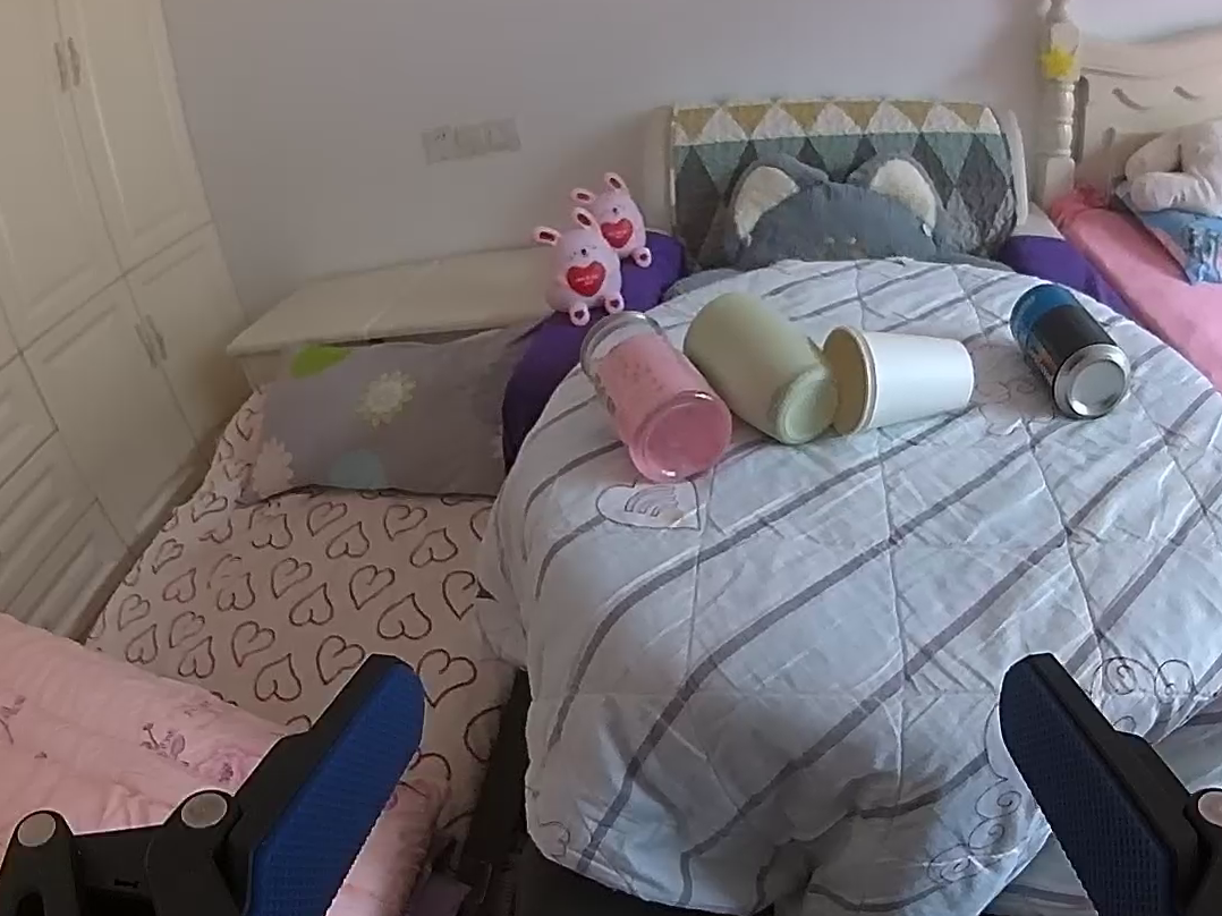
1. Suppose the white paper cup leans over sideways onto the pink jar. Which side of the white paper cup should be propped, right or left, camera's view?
Left.
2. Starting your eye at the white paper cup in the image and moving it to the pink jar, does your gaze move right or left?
Left.
